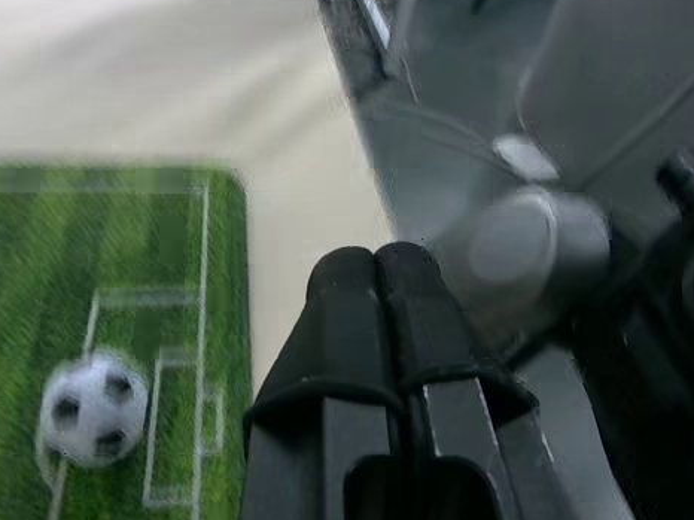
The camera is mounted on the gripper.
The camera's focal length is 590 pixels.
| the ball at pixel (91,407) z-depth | 13 cm |
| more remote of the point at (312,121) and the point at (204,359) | The point at (312,121) |
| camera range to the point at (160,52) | 26 cm |
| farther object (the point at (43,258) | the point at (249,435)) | The point at (43,258) |
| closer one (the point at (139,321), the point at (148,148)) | The point at (139,321) |
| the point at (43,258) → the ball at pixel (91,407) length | 6 cm |
